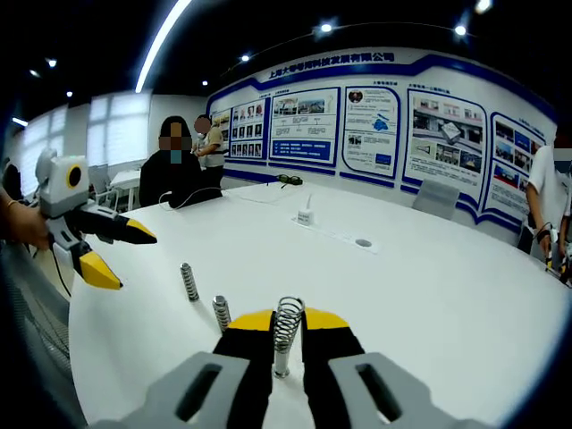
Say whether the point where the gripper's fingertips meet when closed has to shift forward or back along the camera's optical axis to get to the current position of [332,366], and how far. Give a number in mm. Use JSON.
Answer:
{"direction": "back", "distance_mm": 75}

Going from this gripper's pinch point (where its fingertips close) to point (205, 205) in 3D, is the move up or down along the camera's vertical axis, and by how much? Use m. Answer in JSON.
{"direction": "up", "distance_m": 0.120}

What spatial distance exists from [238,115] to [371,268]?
3761mm

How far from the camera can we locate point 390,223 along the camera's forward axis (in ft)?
1.878

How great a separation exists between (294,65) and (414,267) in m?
3.037

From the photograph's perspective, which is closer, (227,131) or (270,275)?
(270,275)

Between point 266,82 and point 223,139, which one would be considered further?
point 223,139

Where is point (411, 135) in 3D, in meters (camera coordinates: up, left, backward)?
(0.901, -1.284, -1.517)

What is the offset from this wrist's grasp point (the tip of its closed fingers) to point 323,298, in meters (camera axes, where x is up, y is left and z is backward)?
(-0.050, -0.045, -0.126)

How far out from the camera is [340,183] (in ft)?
7.463

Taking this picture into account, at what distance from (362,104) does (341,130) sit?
1.437 feet

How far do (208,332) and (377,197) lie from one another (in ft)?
7.112

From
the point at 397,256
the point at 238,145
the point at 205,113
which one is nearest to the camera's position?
the point at 397,256

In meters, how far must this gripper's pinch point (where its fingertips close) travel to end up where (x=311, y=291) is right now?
0.149

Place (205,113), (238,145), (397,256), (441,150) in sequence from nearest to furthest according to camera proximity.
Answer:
(397,256) → (441,150) → (238,145) → (205,113)

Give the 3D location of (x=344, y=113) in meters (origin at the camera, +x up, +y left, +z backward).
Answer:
(1.296, -0.668, -1.938)

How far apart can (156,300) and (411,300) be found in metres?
0.388

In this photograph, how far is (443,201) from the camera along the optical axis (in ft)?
3.772

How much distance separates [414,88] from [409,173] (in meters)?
0.997

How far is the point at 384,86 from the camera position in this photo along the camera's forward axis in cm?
149.9

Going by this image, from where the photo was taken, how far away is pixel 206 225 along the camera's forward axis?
18.26 inches

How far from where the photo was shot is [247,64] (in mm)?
2653

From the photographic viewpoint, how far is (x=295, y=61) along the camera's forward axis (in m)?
2.079

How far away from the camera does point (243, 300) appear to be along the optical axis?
9.34 inches

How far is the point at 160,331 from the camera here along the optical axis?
6.22 inches

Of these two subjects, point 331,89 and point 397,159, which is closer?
point 397,159

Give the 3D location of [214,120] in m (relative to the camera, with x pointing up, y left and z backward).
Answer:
(2.391, 1.761, -3.740)
